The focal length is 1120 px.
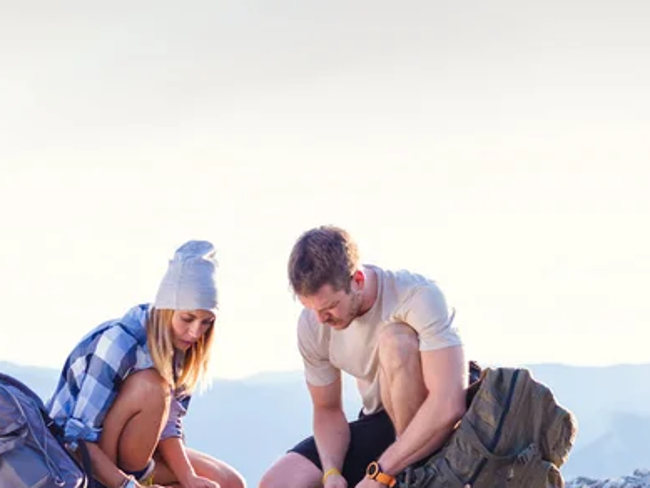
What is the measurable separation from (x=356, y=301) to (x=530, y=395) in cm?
121

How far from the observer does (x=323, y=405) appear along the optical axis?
7.40 metres

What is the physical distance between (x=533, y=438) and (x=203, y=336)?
217 centimetres

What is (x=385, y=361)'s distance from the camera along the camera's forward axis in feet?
22.1

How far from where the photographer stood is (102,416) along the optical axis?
702cm

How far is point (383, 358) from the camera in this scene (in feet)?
22.1

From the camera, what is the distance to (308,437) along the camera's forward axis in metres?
8.11

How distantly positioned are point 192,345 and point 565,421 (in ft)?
7.85

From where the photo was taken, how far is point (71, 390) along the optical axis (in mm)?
7127

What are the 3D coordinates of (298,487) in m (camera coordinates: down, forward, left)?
(1.64, 7.54, 0.18)

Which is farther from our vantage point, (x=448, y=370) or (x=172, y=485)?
(x=172, y=485)

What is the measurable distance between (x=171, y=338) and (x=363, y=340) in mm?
1209

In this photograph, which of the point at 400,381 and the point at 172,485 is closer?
the point at 400,381

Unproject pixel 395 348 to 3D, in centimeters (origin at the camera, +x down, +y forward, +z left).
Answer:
(62, 663, -41)

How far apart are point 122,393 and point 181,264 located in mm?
895

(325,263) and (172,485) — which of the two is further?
(172,485)

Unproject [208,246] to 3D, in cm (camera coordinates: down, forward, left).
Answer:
(2, 728, 76)

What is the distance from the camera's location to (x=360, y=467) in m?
7.47

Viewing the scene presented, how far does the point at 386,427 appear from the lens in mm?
7484

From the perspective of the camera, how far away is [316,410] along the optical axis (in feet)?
24.5

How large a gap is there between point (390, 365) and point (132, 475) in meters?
1.98
